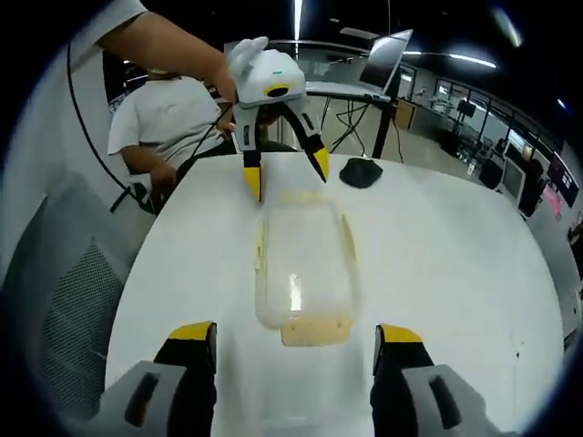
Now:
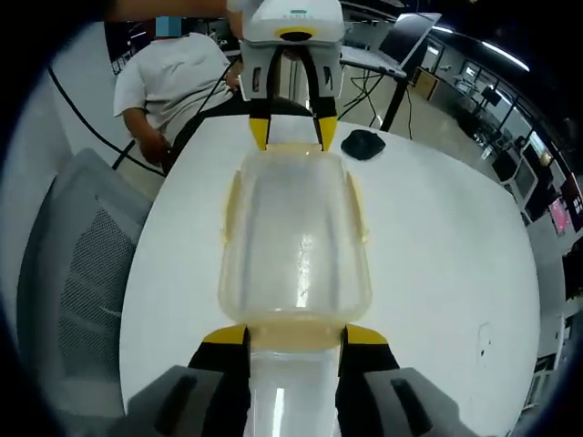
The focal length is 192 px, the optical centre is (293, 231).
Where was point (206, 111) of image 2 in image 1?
[199, 154]
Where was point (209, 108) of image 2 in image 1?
[202, 152]
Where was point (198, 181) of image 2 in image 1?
[191, 219]
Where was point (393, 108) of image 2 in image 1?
[381, 137]
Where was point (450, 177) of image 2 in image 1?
[448, 191]
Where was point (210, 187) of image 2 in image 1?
[205, 224]
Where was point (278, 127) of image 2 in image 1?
[272, 163]
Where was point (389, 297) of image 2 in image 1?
[417, 322]
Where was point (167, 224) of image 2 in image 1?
[157, 264]
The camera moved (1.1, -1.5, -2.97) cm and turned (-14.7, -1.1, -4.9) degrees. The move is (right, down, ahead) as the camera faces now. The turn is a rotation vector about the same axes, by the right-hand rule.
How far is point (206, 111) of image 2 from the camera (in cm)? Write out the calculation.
Match in image 1: (199, 154)
Lens distortion: too large to triangulate
Estimated depth ≈ 53.2 cm
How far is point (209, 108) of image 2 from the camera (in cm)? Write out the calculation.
Match in image 1: (202, 152)
Lens distortion: too large to triangulate
Estimated depth ≈ 54.3 cm
